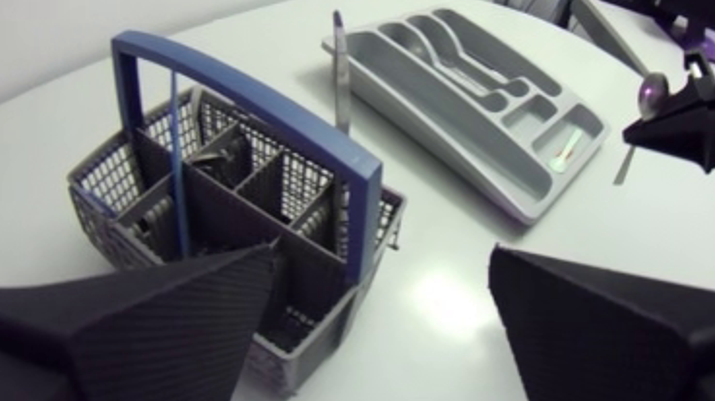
the depth at the surface at (101, 270)? I need it in mm.
362 mm
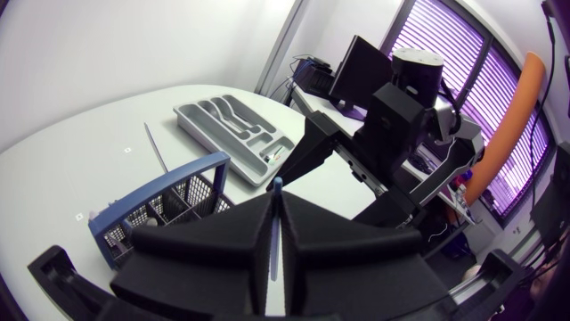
the depth at the surface at (129, 25)? I need it in mm.
440 mm
